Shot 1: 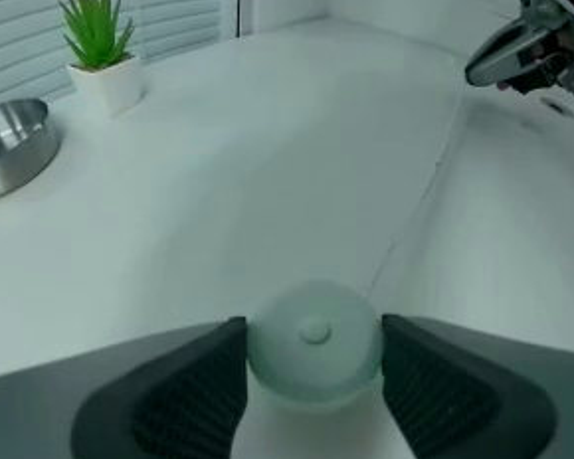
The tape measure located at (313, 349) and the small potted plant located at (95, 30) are 28.2 cm apart.
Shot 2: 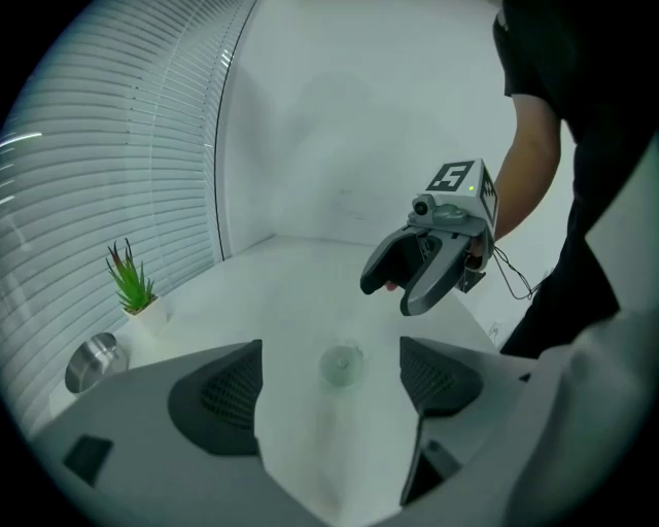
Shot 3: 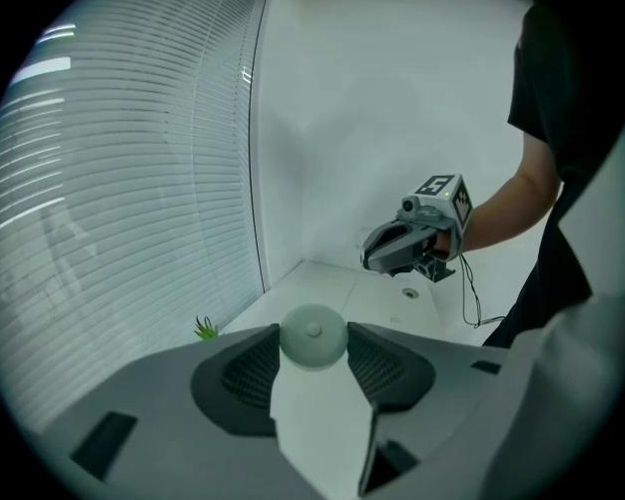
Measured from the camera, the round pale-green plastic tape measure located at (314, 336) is 9.8 cm away.
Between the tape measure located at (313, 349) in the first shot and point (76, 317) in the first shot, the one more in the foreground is the tape measure located at (313, 349) in the first shot.
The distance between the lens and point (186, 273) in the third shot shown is 29.5 cm.
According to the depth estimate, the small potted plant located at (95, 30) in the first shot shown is 19.4 cm from the camera.
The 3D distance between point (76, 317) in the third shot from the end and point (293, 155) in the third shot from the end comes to 18.4 cm.
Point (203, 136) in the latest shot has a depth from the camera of 25.8 cm.
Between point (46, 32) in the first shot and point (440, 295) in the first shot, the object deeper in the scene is point (46, 32) in the first shot.
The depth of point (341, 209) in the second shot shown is 58.3 cm.
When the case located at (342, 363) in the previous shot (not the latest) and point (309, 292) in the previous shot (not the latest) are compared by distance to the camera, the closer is the case located at (342, 363) in the previous shot (not the latest).
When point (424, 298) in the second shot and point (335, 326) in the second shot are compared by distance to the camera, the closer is point (424, 298) in the second shot.
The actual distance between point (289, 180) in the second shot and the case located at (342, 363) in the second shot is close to 63.5 cm.
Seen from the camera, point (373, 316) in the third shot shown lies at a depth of 42.2 cm.
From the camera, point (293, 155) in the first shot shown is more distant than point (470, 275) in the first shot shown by 6.4 cm.
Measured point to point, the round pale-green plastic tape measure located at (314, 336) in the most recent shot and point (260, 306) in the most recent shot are 42.9 cm apart.
